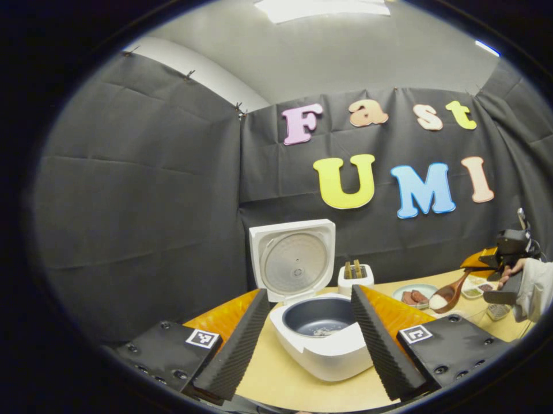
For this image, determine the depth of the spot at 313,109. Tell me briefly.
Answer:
44.4in or so.
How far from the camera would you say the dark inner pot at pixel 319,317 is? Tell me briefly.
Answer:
Maybe 18.7in.
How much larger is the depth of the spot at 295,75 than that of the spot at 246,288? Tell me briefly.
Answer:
That's about 38.9in.
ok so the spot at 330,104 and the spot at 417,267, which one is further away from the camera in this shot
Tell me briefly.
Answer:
The spot at 330,104, it's more distant.
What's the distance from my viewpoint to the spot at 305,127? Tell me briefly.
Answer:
45.4in from the camera.
